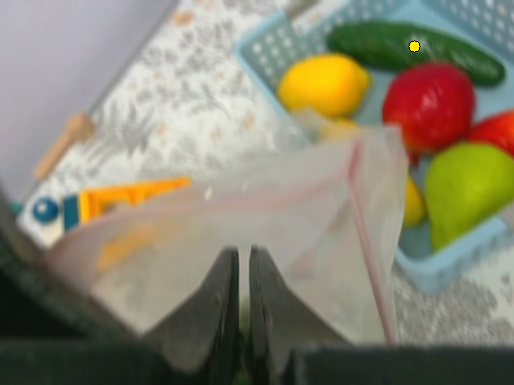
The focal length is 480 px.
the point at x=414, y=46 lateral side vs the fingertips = right
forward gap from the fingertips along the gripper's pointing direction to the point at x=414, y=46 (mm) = 303
